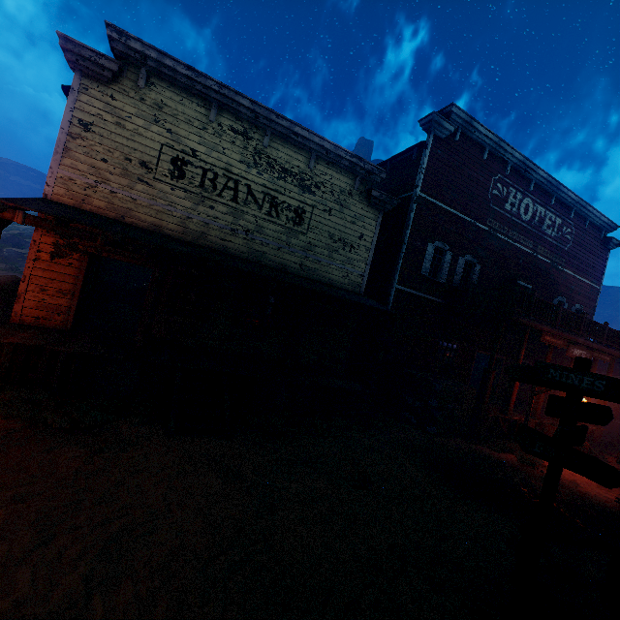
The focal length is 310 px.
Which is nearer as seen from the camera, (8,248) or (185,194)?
(185,194)

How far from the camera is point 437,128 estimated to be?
12797mm

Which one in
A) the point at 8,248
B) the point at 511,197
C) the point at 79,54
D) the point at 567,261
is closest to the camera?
the point at 79,54

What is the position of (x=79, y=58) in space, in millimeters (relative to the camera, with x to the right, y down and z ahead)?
(-5755, -6288, 7754)

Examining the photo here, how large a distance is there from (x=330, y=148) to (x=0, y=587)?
1181 cm

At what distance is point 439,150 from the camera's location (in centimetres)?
1322

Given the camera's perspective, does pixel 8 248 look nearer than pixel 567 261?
No

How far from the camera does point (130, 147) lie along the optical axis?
28.1ft

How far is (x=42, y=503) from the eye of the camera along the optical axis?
3.83 m

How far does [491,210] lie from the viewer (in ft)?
48.9

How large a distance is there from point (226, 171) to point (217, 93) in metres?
2.14

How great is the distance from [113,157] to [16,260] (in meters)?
33.1

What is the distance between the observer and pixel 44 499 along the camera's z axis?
154 inches

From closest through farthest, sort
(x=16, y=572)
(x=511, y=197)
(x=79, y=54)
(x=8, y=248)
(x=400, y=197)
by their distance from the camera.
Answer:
1. (x=16, y=572)
2. (x=79, y=54)
3. (x=400, y=197)
4. (x=511, y=197)
5. (x=8, y=248)

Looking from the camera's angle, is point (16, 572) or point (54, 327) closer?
point (16, 572)

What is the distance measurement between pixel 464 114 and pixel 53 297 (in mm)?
16313

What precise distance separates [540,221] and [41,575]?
21.4 m

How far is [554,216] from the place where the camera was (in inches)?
669

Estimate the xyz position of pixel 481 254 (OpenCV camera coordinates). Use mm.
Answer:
(8264, -2677, 14898)

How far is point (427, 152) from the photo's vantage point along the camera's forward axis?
12922 mm

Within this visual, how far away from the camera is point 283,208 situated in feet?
34.5

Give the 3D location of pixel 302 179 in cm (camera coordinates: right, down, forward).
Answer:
(-25, -450, 1070)

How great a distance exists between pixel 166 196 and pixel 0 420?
650cm
